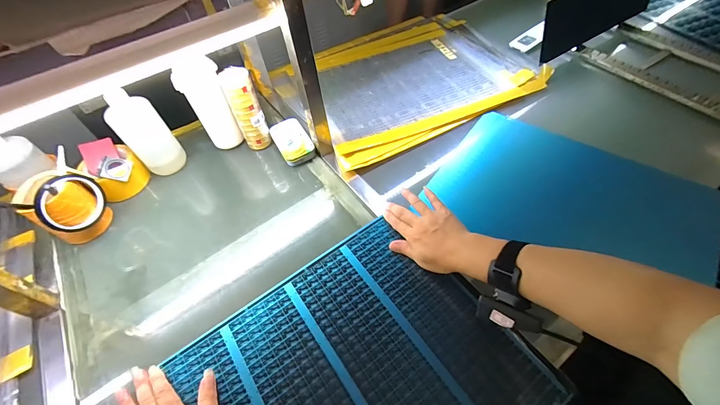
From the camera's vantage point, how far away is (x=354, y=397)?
15.69 inches

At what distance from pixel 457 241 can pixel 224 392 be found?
35.5 cm

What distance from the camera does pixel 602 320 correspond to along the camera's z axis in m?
0.290

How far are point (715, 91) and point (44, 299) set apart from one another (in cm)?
136.4

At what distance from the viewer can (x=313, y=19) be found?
1.752m

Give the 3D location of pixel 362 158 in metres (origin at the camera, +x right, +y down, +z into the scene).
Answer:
(0.006, -0.086, 0.630)

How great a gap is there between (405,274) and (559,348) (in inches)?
8.63

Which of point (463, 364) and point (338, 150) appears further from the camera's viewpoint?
point (338, 150)

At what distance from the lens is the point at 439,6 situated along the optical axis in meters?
1.861

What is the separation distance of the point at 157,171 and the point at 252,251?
277 millimetres

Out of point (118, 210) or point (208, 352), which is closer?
point (208, 352)

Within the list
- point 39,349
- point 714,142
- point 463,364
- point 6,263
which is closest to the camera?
point 463,364

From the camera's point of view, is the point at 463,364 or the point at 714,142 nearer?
the point at 463,364

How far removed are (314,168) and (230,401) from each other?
15.33 inches

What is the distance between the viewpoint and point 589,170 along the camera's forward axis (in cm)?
60.2

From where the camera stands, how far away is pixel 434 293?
0.469 metres

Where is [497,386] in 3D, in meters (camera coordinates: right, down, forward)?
(0.168, 0.224, 0.395)

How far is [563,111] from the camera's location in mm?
984

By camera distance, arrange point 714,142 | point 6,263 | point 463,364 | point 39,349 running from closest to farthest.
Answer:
point 463,364
point 39,349
point 6,263
point 714,142

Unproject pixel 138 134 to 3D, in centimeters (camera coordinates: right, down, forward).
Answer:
(-39.3, -12.0, 57.9)

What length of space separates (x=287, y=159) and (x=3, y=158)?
0.423 metres

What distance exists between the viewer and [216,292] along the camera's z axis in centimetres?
50.1

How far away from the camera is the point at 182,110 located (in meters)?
0.604
